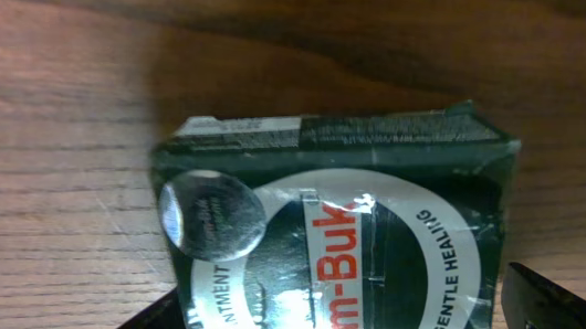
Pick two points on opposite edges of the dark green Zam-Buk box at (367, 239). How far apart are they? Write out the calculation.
Actual size ~ 5.8 cm
Edges: (169, 239), (502, 239)
Size in pixels = 502 - 169 = 333 px
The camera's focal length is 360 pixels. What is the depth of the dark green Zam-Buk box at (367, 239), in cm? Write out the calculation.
Distance from the camera = focal length * actual size / size in pixels = 360 * 5.8 / 333 = 6.3 cm
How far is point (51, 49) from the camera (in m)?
0.071
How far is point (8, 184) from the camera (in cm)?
8.2
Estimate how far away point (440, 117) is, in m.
0.076
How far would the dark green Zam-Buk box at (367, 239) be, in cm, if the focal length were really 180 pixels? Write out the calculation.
Distance from the camera = focal length * actual size / size in pixels = 180 * 5.8 / 333 = 3.1 cm
